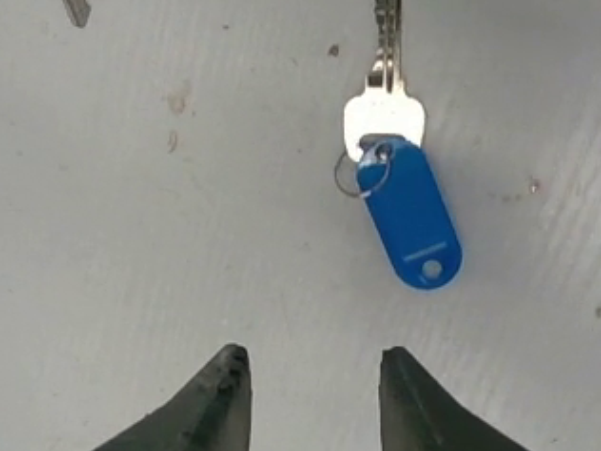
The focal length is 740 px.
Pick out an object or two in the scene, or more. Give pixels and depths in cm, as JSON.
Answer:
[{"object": "blue key", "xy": [409, 212], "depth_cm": 22.4}]

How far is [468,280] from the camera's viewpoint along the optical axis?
8.94 inches

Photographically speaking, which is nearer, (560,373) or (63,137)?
(560,373)

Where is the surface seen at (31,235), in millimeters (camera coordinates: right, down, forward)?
(-95, 4, 264)

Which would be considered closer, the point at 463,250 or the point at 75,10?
the point at 463,250

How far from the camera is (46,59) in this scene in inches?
9.97

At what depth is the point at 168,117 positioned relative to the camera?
0.804 ft

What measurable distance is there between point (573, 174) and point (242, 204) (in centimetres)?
10.3

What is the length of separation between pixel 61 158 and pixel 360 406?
13.2cm

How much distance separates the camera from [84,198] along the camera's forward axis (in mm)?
257

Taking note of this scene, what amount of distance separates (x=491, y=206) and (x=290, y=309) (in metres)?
0.073

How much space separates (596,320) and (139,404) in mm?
157

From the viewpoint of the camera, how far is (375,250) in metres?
0.233

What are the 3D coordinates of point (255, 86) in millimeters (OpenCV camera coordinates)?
(-14, -43, 236)

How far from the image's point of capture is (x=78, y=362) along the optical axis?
26.7cm

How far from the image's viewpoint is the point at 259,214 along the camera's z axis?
0.242 meters

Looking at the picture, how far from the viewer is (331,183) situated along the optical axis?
0.234 metres
